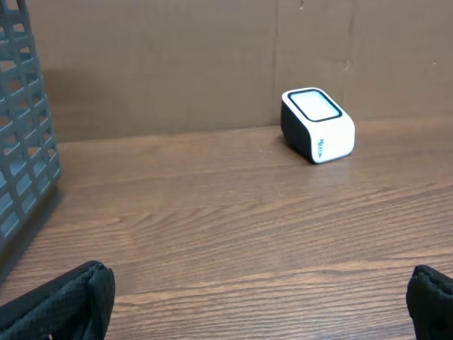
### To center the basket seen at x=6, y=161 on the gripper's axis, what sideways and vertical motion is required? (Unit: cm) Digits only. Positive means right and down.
-24, 5

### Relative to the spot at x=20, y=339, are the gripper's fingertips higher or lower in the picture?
higher

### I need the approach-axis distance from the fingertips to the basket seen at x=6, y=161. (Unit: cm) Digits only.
19

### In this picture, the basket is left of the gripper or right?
left

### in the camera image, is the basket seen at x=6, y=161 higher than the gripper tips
yes

